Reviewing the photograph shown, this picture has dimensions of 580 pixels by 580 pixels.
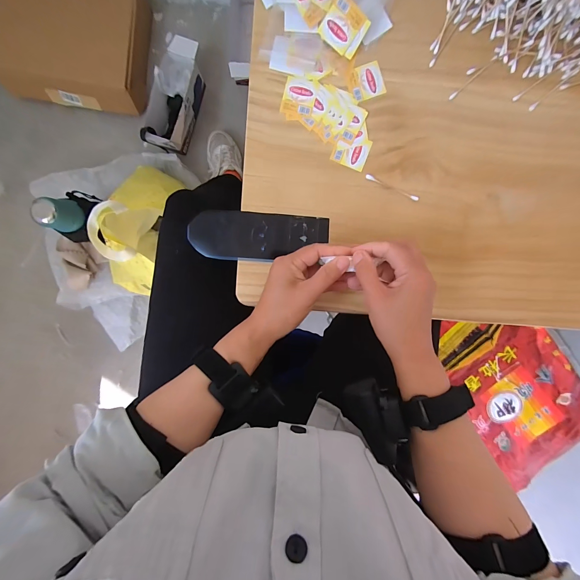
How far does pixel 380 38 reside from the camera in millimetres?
345

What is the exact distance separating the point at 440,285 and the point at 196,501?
356 millimetres

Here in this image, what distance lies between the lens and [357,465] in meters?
0.20

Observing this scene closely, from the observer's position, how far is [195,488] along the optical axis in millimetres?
167

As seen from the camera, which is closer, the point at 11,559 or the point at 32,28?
the point at 11,559

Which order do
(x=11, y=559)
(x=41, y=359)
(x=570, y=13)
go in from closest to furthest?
(x=11, y=559) < (x=570, y=13) < (x=41, y=359)

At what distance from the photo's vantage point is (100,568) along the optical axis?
12.3 cm

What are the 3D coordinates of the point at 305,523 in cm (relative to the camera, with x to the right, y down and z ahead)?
(0.9, 13.9, 17.0)

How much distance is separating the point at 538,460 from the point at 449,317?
983 millimetres

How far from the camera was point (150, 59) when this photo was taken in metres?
0.86

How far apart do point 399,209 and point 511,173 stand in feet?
0.50

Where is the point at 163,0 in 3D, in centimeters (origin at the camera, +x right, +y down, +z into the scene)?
(-37.1, -84.8, 83.4)

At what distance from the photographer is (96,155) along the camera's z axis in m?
0.95

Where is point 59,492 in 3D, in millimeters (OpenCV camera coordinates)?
(-160, 140, 197)

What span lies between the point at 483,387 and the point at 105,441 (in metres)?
1.07

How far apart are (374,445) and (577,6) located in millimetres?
514

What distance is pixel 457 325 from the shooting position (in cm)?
92.1

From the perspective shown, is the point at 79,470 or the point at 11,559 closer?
the point at 11,559

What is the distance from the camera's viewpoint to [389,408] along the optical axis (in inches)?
9.83

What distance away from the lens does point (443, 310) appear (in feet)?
1.24

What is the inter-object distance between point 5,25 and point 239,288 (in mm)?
1114

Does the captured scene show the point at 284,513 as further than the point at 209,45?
No

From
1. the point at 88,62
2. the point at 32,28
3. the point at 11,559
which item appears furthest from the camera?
the point at 88,62
